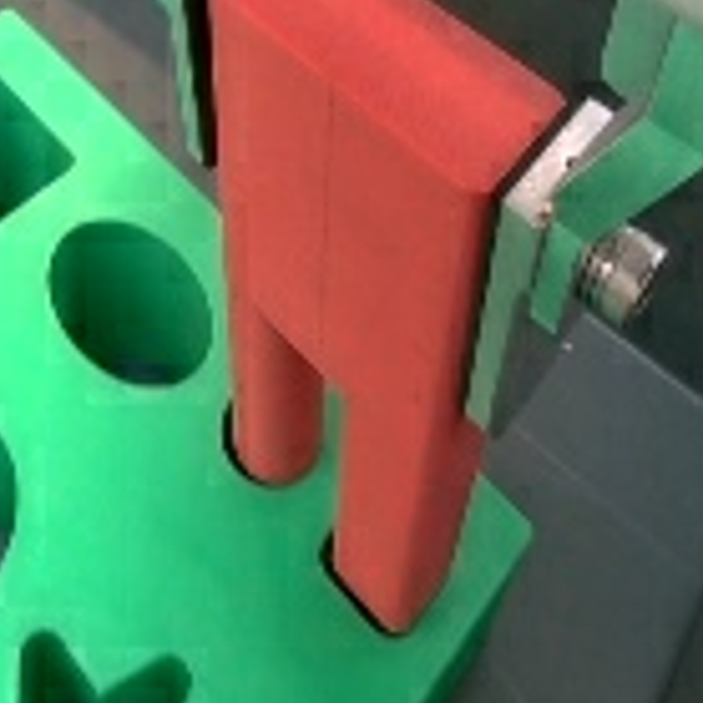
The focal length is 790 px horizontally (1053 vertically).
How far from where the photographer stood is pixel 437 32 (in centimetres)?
12.1

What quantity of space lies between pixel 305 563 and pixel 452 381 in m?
0.075

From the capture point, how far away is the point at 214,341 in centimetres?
22.0

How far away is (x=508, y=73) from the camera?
0.384ft

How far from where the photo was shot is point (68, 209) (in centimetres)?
23.8

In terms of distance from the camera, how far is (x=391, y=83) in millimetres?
116

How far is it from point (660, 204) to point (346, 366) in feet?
0.586

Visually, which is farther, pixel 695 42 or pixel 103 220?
pixel 103 220

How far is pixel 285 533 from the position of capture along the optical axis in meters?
0.193

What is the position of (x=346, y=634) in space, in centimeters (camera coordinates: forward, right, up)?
(18.2, -0.1, -5.0)

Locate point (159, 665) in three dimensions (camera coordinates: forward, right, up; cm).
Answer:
(17.5, -4.4, -5.4)

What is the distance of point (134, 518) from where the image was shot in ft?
0.623

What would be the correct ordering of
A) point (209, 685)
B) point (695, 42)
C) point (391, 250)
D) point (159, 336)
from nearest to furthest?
1. point (695, 42)
2. point (391, 250)
3. point (209, 685)
4. point (159, 336)

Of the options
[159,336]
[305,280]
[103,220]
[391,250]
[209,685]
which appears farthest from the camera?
[159,336]

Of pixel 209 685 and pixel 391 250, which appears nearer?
pixel 391 250

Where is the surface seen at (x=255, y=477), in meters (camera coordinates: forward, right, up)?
(0.201, -0.025, -0.024)

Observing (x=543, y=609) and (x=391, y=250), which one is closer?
(x=391, y=250)

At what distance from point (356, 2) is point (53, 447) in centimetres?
12.1

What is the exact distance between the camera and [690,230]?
0.279 metres

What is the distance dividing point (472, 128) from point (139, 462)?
120 mm

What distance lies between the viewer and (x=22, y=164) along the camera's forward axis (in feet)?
0.915

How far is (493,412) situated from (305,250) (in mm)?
39

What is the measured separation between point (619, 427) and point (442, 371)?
0.179 meters
